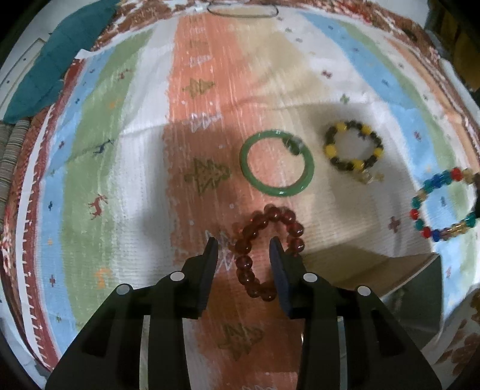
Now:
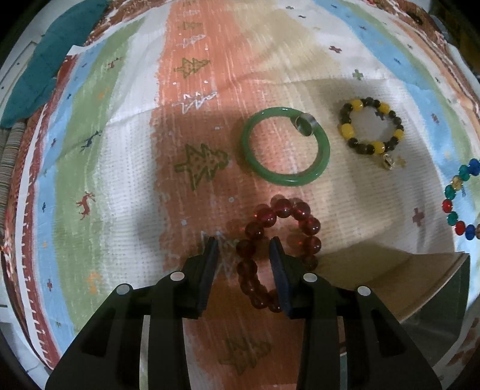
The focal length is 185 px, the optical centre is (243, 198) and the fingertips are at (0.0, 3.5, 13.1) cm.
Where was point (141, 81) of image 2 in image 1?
[153, 96]
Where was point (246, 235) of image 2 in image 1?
[244, 236]
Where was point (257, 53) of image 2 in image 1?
[256, 78]
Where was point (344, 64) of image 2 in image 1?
[333, 89]
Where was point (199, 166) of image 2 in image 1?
[205, 177]
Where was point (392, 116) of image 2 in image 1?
[373, 136]
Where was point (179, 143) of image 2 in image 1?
[189, 157]
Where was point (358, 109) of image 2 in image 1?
[342, 131]
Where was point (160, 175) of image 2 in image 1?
[171, 183]
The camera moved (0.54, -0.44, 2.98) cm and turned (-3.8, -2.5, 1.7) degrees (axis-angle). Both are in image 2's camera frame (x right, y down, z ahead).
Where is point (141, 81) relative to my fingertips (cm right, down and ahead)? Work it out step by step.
Same point in image 1: (153, 96)
Lens distortion: too large to triangulate
Depth ≈ 16.5 cm
Right of the camera ≈ -12.3 cm
Down from the camera ≈ -14.2 cm
Offset = (right, down, depth) - fingertips = (-12.3, -14.2, 16.5) - (0.0, 3.5, 13.1) = (-12.3, -17.7, 3.4) cm
Between the fingers? no
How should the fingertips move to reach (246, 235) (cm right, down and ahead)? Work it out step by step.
Same point in image 1: (244, 236)
Lens distortion: small
Corrected for the turn = (244, 236) rotated by (3.8, 2.5, -1.7) degrees = (253, 223)
Parallax in y = 223 - 235 = -12 px
Pixels from centre = 223 - 198 = 25 px
Depth = (focal length · move down - pixels from centre · move ahead) / parallax = (185 · (-0.44) - 25 · 2.98) / (-12) = (-81.4 - 74.5) / (-12) = -155.9 / (-12) = 13.0 cm
Right of the camera = (x - centre x) · depth / focal length = (246 - 243) · 13.0 / 185 = 0.2 cm
Down from the camera = (y - centre y) · depth / focal length = (235 - 198) · 13.0 / 185 = 2.6 cm
Offset = (right, down, depth) - fingertips = (0.2, 2.6, 13.0) - (0.0, 3.5, 13.1) = (0.2, -0.9, -0.1) cm
Between the fingers? yes
